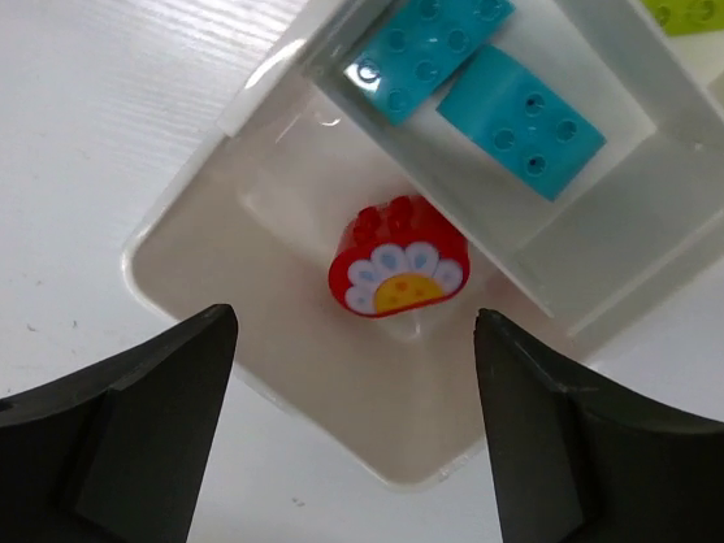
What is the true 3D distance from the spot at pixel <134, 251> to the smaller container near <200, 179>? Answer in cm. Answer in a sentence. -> Between the spot at pixel <134, 251> and the smaller container near <200, 179>, the distance is 3.1 cm.
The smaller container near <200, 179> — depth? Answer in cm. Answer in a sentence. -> The distance from the camera to the smaller container near <200, 179> is 16.1 cm.
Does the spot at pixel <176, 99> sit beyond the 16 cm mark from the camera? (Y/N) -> Y
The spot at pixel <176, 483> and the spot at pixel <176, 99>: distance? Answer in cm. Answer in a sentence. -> In the real scene, the spot at pixel <176, 483> and the spot at pixel <176, 99> are separated by 18.0 cm, point to point.
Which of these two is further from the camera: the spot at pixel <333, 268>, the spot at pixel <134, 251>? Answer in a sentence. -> Of the spot at pixel <333, 268> and the spot at pixel <134, 251>, the one with the larger depth is the spot at pixel <333, 268>.
